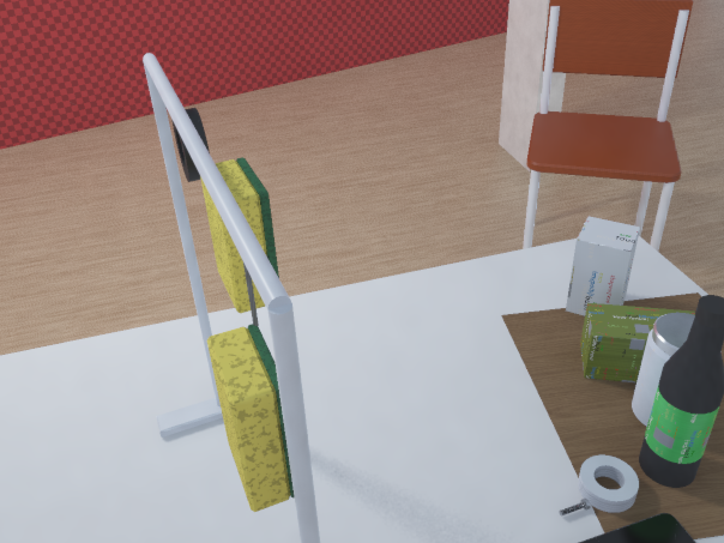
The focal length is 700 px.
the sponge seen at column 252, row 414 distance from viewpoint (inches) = 14.7
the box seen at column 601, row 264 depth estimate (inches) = 37.7
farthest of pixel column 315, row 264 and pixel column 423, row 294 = pixel column 315, row 264
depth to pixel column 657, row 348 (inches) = 31.0
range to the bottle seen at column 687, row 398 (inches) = 27.6
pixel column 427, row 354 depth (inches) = 38.0
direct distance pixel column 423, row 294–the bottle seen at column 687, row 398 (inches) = 17.6
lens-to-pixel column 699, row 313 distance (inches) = 26.3
